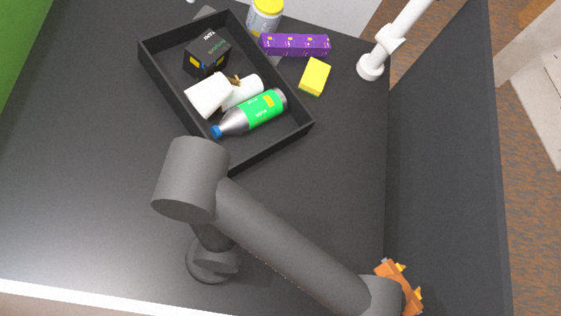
Depth reading at the cup near (209, 94)? Answer: That's 106.6 cm.
i need the depth for the box near (295, 45) Answer: Depth: 127.9 cm.
Estimate the depth separation of the spot at pixel (554, 216) relative to the spot at pixel (247, 100). Answer: Depth difference is 128.0 cm.
distance from camera to the spot at pixel (231, 162)? Answer: About 113.2 cm from the camera.
